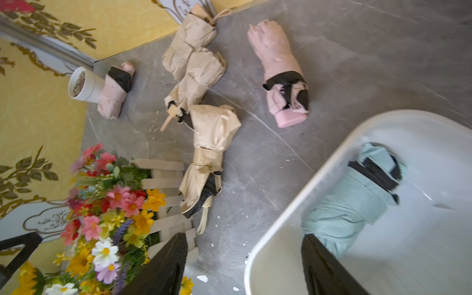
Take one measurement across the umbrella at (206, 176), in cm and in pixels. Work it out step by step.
True size ≈ 25.6 cm
Edge pixels: (199, 234), (216, 107)
Size in the image = √((216 - 199)² + (234 - 107)²) = 128 px
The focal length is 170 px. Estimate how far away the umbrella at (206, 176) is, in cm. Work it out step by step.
Depth = focal length × true size / size in the image = 170 × 25.6 / 128 = 34.0 cm
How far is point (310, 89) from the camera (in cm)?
31.6
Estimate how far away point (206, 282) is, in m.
0.348
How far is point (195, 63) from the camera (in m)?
0.362
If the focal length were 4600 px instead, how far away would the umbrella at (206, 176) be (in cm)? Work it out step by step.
Depth = focal length × true size / size in the image = 4600 × 25.6 / 128 = 920.0 cm
